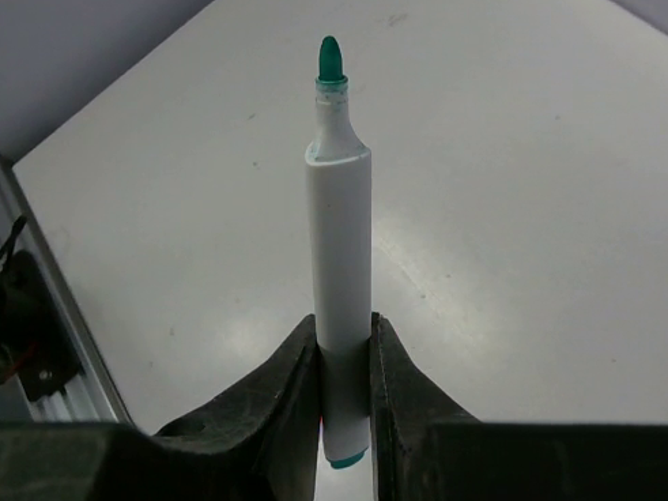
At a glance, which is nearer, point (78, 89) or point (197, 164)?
point (197, 164)

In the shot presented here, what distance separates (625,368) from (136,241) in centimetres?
55.6

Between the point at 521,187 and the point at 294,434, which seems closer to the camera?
the point at 294,434

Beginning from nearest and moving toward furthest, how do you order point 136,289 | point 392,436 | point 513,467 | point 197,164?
point 513,467 < point 392,436 < point 136,289 < point 197,164

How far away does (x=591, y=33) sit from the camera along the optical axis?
57.8 cm

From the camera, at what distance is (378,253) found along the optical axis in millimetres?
561

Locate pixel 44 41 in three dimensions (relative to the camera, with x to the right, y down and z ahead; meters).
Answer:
(-0.391, -0.282, 0.747)

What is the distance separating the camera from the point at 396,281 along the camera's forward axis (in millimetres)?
543

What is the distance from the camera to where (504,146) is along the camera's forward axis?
56.2cm

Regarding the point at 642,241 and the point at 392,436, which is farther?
the point at 642,241

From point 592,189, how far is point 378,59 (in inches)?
11.88

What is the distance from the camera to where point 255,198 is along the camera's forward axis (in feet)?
2.097

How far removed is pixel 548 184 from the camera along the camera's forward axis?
53.0 cm

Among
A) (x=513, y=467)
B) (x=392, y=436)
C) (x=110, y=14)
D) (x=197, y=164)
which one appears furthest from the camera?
(x=110, y=14)

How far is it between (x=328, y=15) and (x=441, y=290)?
412mm

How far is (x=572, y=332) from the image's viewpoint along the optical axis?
0.470 meters

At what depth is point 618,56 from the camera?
558mm

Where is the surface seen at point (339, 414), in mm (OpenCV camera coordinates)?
(1, 42, 137)

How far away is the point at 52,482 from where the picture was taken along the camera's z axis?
3.4 centimetres

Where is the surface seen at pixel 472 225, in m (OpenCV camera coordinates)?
(0.142, -0.026, 0.539)

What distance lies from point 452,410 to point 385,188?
0.514 meters

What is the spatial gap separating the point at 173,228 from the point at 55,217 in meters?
0.193
